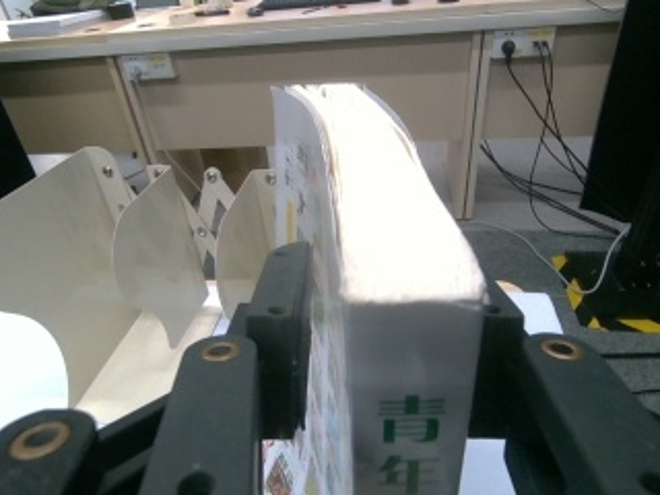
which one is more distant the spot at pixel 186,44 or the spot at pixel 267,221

the spot at pixel 186,44

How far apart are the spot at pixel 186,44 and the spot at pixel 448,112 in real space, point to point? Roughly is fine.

approx. 0.9 metres

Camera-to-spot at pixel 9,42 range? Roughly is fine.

approx. 1.5 metres

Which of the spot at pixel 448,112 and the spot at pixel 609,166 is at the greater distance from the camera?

the spot at pixel 448,112

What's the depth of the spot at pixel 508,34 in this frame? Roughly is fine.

approx. 1.3 metres

